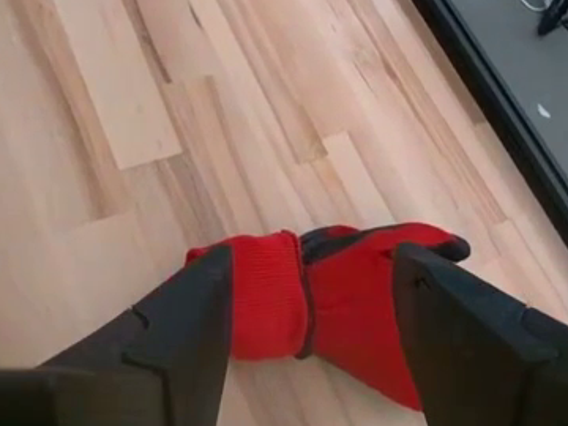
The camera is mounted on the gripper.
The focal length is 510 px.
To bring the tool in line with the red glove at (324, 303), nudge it right.
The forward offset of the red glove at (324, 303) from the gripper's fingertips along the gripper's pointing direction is 5.1 inches.
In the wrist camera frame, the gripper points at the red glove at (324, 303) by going down.
